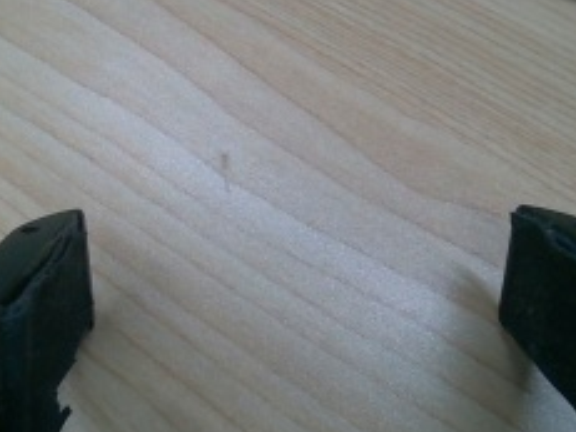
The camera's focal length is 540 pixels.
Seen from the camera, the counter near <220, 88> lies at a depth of 129 millimetres.
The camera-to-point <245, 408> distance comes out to 96 millimetres.
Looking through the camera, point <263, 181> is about 118 millimetres away.
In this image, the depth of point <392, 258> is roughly 111 millimetres.
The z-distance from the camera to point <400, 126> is 127 millimetres.
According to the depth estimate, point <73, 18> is 136 millimetres from the camera.
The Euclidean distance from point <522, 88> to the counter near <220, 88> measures 73 millimetres.
